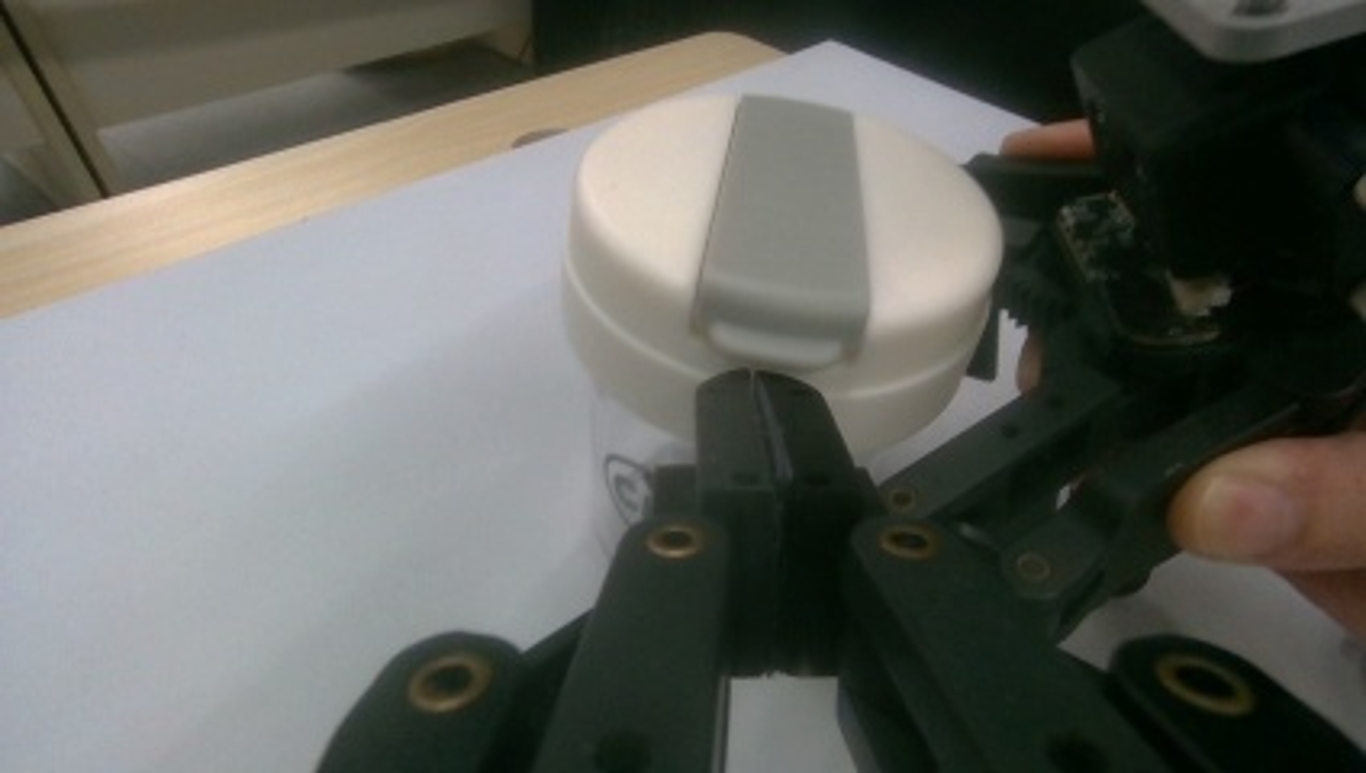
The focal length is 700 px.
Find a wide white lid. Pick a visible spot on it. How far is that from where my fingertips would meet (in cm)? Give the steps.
Where the fingertips would meet: at (742, 433), depth ≈ 11.4 cm
Wide white lid: at (703, 181), depth ≈ 10.8 cm
Ahead = object depth - fingertip depth = 10.8 - 11.4 = -0.6 cm
Right of the fingertips ≈ -0.6 cm
Down from the fingertips ≈ -3.9 cm
Distance = √(ahead² + right² + down²) = √((-0.6)² + (-0.6)² + (-3.9)²) = 4.0 cm
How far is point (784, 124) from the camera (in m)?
0.13
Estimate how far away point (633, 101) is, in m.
0.46
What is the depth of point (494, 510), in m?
0.21
